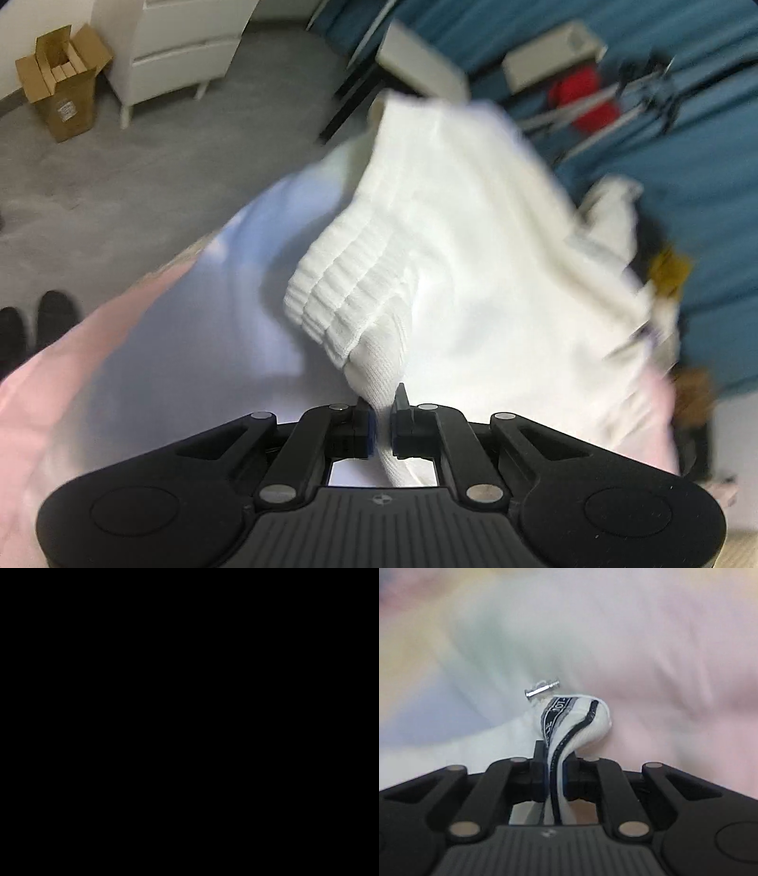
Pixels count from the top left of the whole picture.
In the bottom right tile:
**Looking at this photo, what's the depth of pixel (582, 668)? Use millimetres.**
It's roughly 215 millimetres from the lens.

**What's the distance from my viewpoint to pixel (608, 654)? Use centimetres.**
It's 20.7 centimetres away.

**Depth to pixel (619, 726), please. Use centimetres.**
Roughly 19.8 centimetres.

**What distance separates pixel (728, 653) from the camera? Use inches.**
6.3 inches, roughly.

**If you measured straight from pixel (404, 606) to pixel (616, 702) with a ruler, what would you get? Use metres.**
About 0.520 metres, straight-line.

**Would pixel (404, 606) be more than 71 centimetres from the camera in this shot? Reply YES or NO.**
NO

